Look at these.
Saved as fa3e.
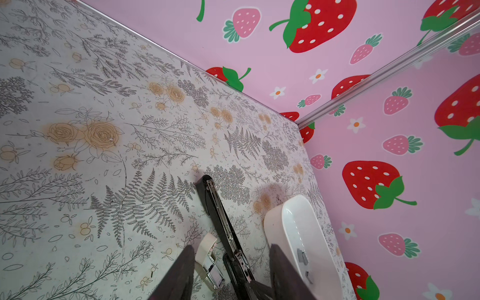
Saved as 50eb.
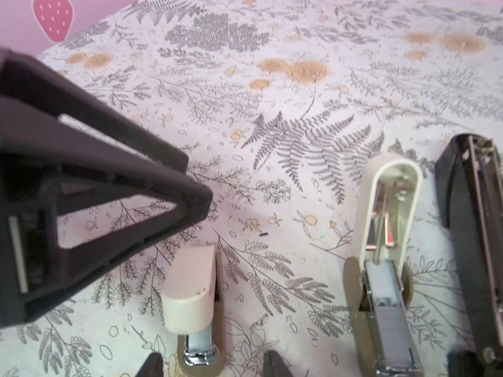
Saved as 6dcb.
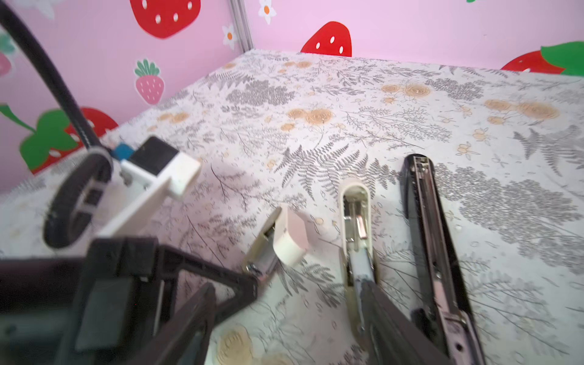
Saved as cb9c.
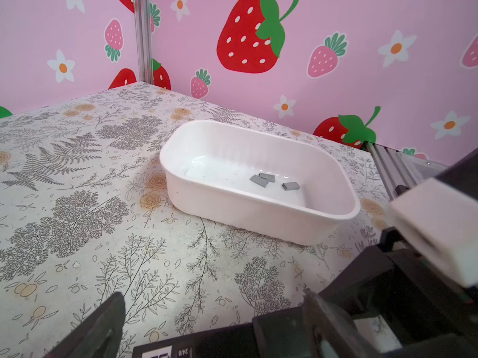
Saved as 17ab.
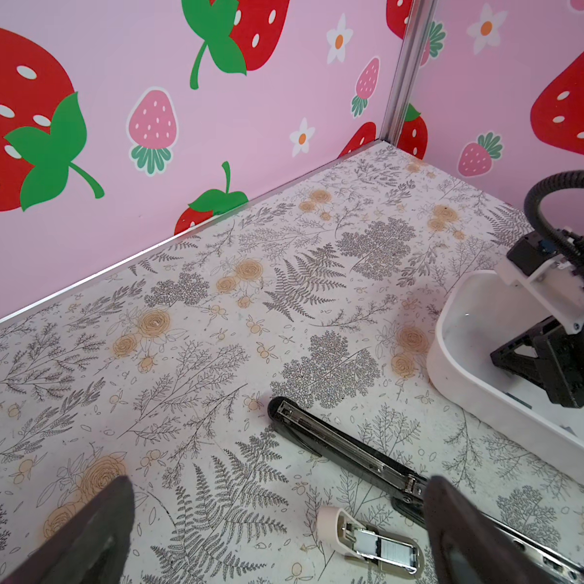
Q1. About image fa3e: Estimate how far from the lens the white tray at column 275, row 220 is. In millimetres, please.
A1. 367 millimeters

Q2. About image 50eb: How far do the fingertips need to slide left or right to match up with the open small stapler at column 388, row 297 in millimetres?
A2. 95 millimeters to the right

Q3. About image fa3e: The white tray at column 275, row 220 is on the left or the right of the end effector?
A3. right

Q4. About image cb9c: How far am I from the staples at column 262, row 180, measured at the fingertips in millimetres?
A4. 264 millimeters

